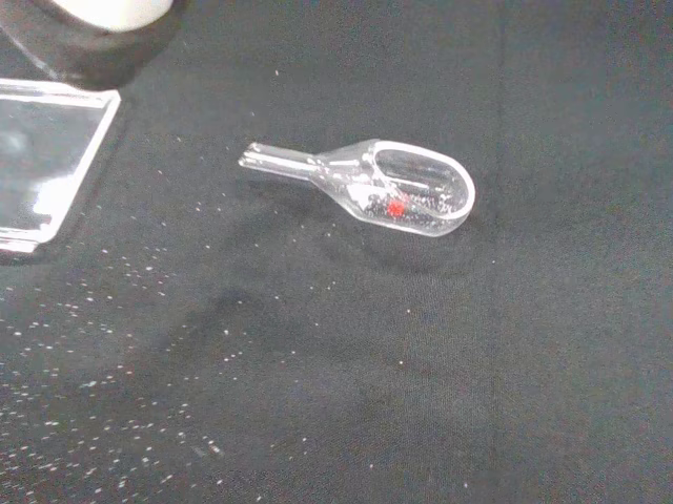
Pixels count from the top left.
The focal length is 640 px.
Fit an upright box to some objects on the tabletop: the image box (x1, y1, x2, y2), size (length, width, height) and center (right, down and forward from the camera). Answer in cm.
- clear glass scoop: [239, 140, 475, 236]; [11.0, 3.7, 2.2]; [0.6, -3.3, 28.9] cm

